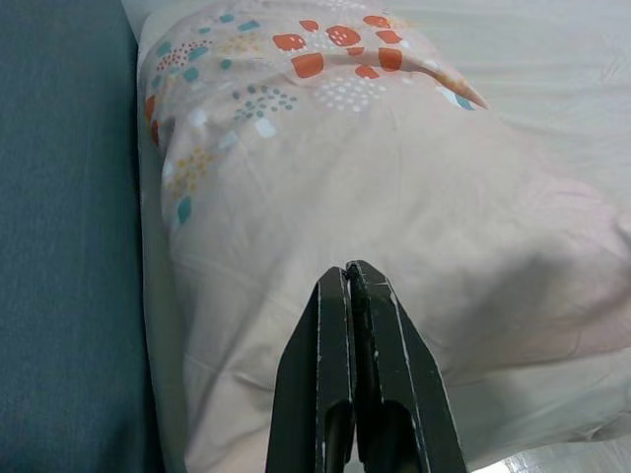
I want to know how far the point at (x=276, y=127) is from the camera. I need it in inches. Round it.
13 inches
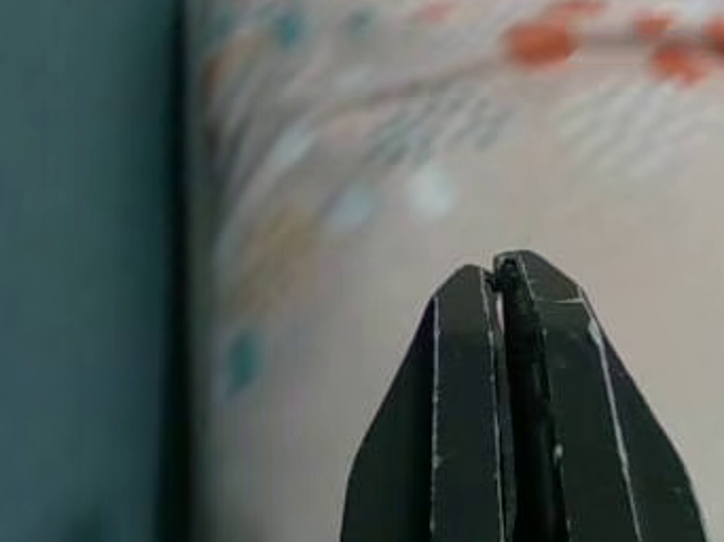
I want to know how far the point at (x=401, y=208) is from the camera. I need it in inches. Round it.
13 inches
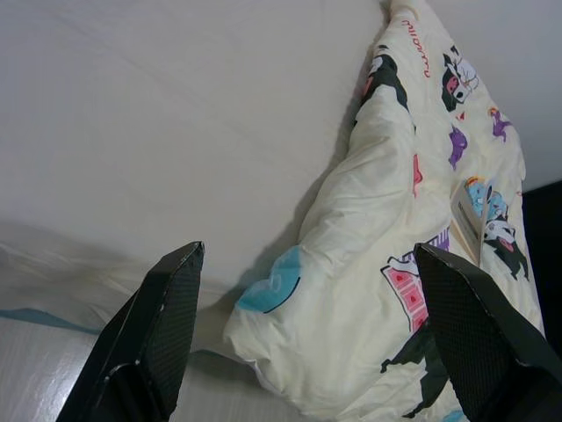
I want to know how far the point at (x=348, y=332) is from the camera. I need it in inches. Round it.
14 inches
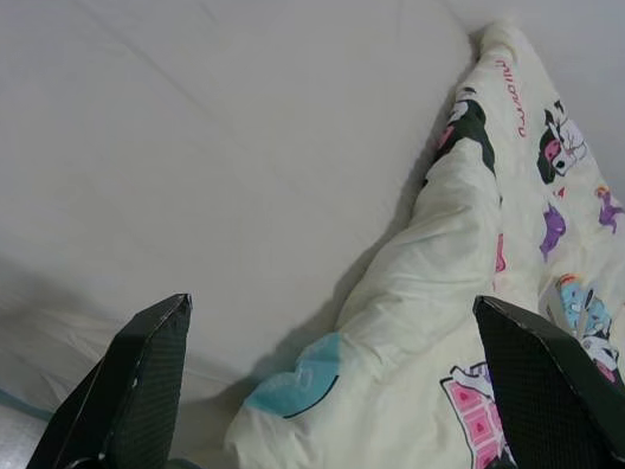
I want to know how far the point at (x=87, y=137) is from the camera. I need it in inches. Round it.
13 inches
